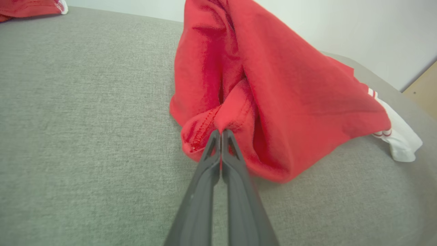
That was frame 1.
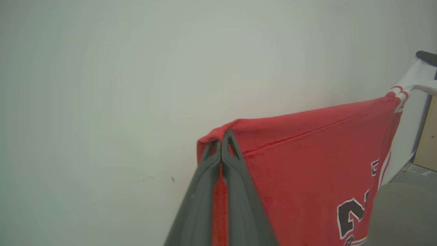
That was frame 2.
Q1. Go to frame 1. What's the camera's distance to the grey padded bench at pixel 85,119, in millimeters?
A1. I'd say 135 mm.

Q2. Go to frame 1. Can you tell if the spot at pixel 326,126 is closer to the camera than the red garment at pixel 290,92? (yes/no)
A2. No.

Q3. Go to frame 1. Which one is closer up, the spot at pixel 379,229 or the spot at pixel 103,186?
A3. The spot at pixel 103,186 is in front.

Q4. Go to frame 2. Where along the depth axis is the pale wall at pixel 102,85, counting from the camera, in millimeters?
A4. Its depth is about 247 mm.

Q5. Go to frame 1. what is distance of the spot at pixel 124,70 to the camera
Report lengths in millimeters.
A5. The camera is 179 mm from the spot at pixel 124,70.

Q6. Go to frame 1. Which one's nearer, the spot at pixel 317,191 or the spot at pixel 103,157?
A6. The spot at pixel 103,157 is the nearer one.

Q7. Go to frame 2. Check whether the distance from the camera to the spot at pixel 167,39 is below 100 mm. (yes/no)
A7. No.

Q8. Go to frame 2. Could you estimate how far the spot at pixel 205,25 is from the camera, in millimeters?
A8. The camera is 296 mm from the spot at pixel 205,25.

